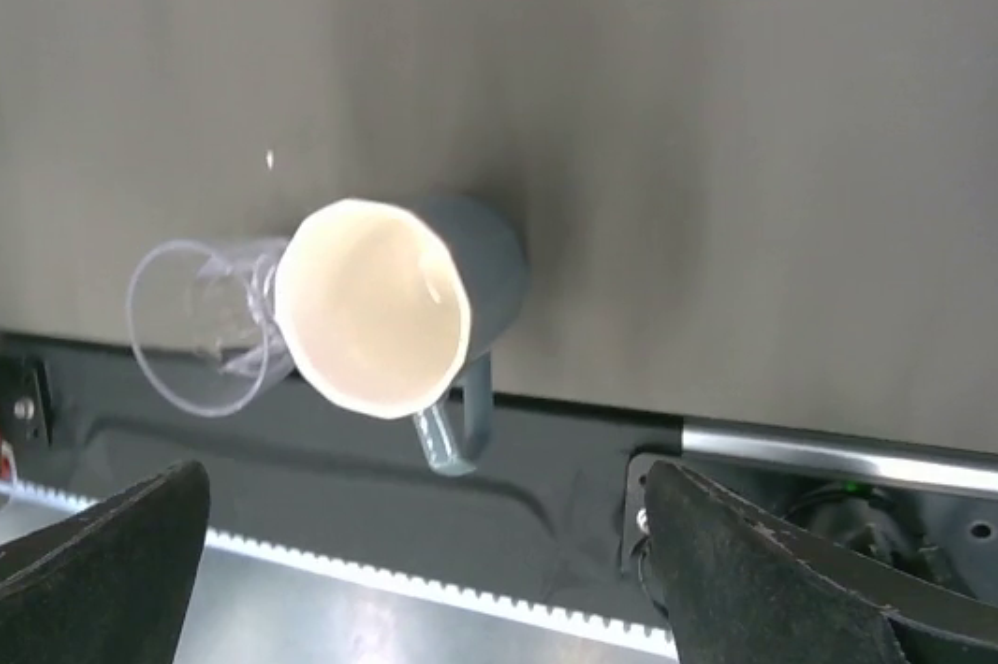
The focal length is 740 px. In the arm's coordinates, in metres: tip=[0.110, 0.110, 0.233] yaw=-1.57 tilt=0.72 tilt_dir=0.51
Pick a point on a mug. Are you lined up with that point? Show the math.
Mug: pixel (396, 298)
Spot straight below the gripper: (617, 304)
Gap right in the image ≈ -0.087 m
Gap up in the image ≈ 0.006 m
Image right, in the arm's axes = (cos(yaw), sin(yaw)) = (cos(-1.57), sin(-1.57)) = (0.001, -1.000)
Image up, in the arm's axes = (-sin(yaw), cos(yaw)) = (1.000, 0.001)
Move = gap right · image right + gap up · image up = -0.087 · (0.001, -1.000) + 0.006 · (1.000, 0.001) = (0.006, 0.087) m
New position = tip + move = (0.110, 0.110) + (0.006, 0.087) = (0.116, 0.197) m
Distance to move = √(0.006² + 0.087²) = 0.087 m
Lined up (within 0.02 m)? 0.087 ≥ 0.02, so no
